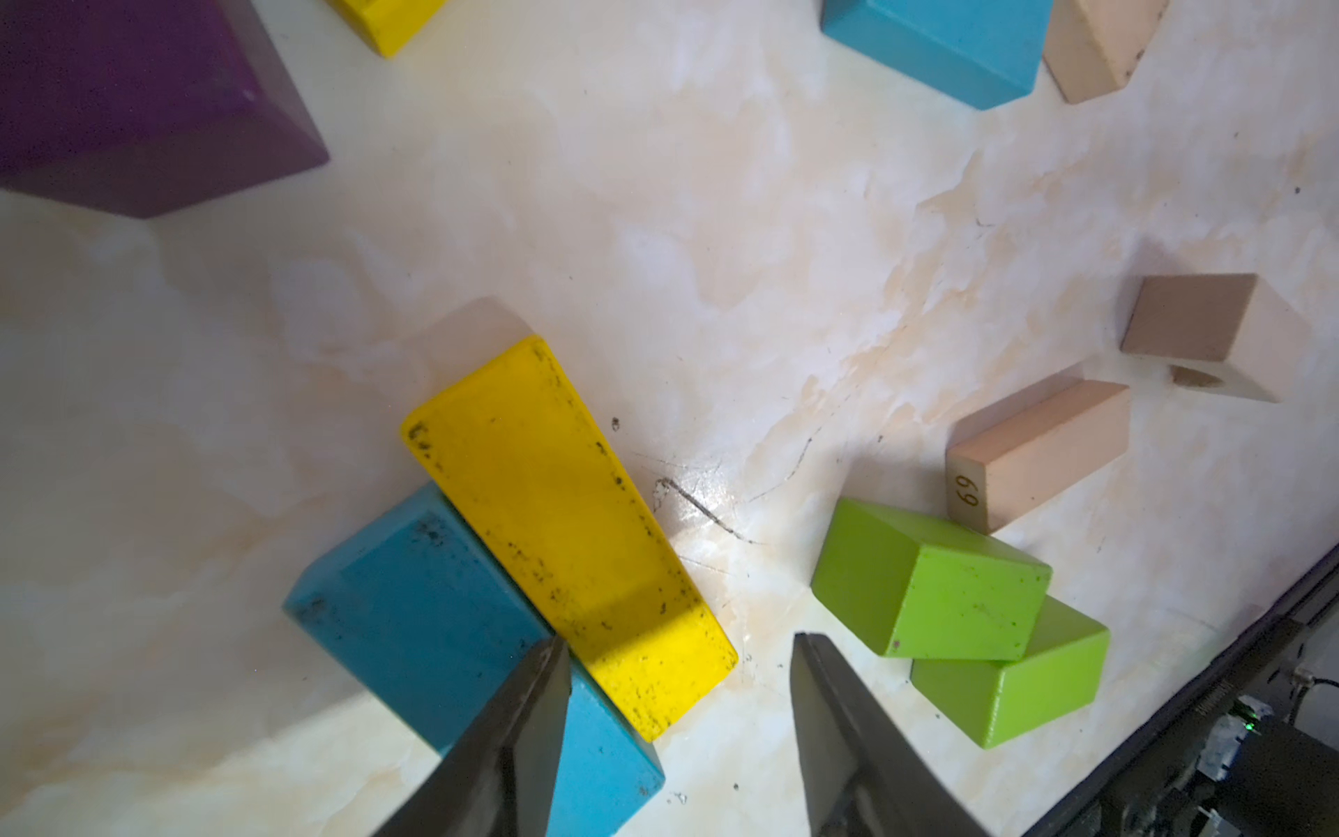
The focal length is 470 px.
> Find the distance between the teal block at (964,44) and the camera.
about 11.0 cm
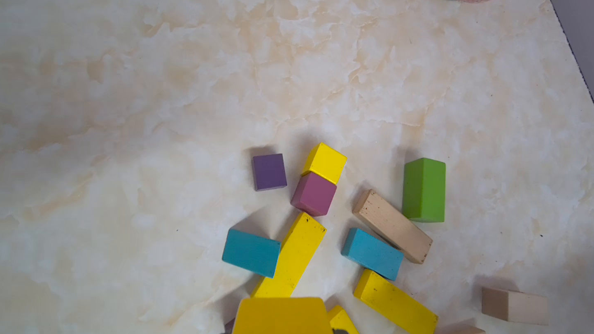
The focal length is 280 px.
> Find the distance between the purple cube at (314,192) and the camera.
about 25.7 cm
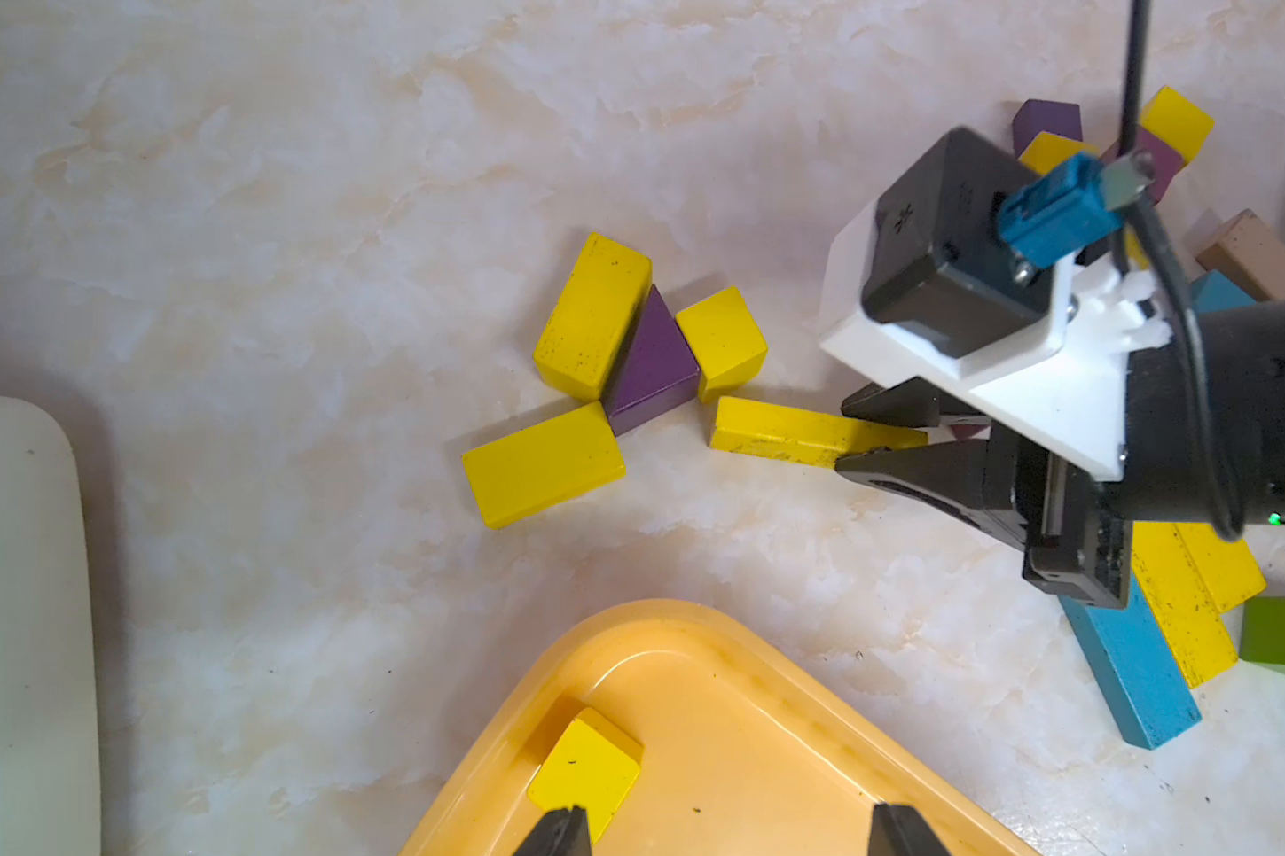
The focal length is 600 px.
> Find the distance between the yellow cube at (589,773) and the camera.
about 20.9 cm
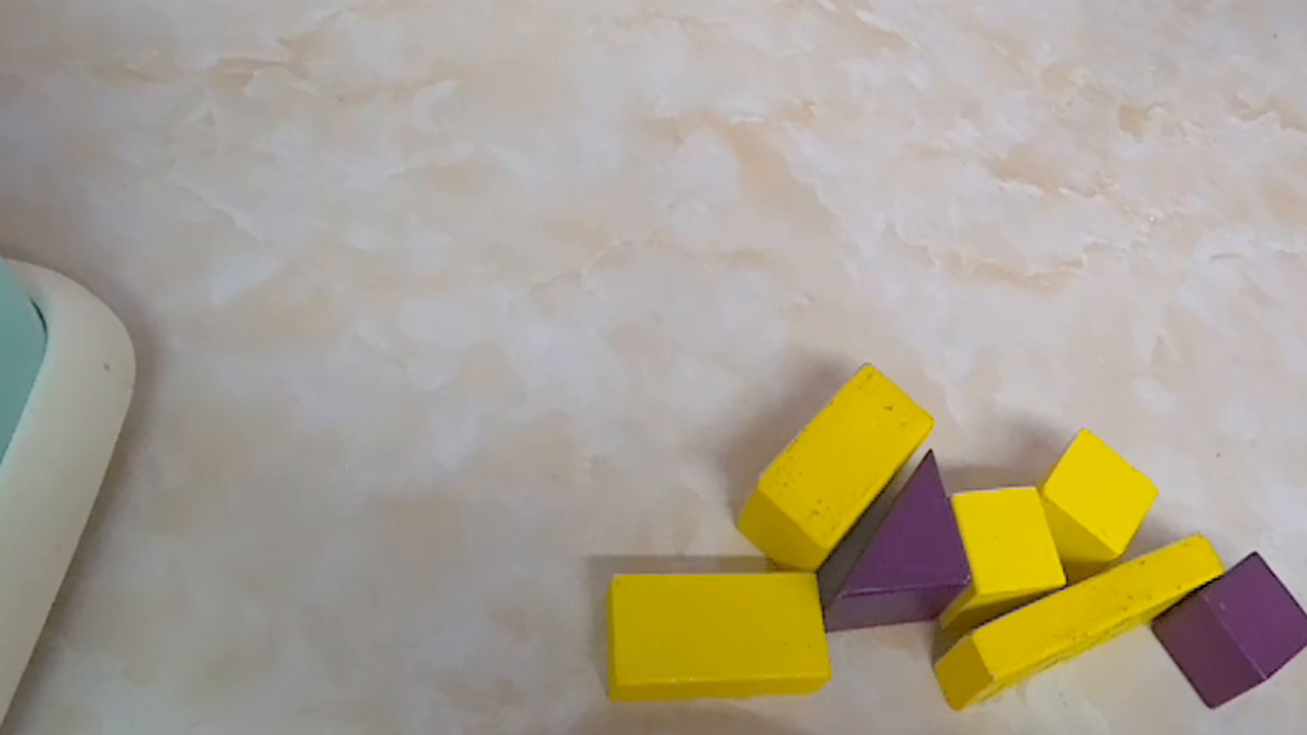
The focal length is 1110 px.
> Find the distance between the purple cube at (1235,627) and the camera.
about 33.2 cm
